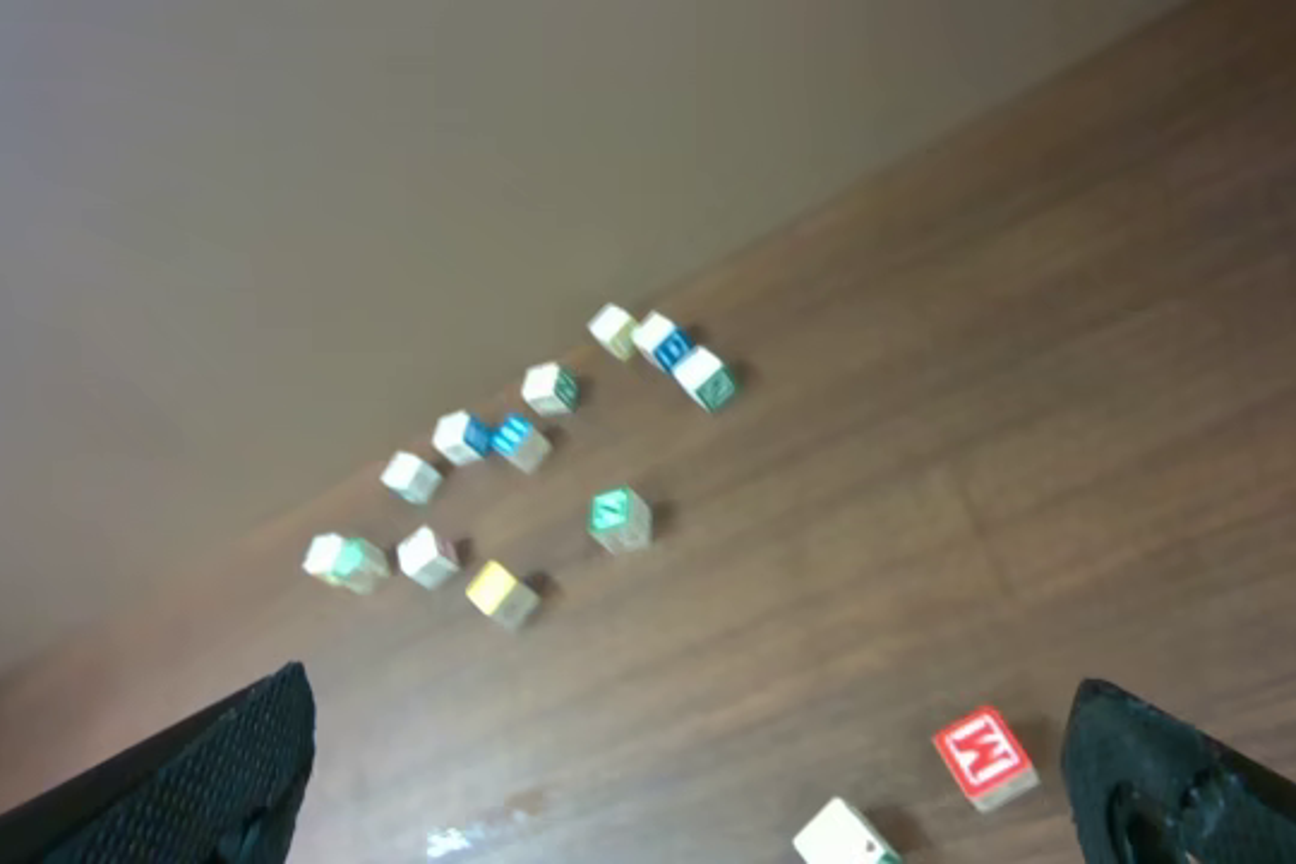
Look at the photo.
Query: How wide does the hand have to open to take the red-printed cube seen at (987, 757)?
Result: Approximately 3.0 centimeters
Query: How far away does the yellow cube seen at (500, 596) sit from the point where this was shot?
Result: Approximately 53.0 centimeters
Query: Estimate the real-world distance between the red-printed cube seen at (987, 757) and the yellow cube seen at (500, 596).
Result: Approximately 32.4 centimeters
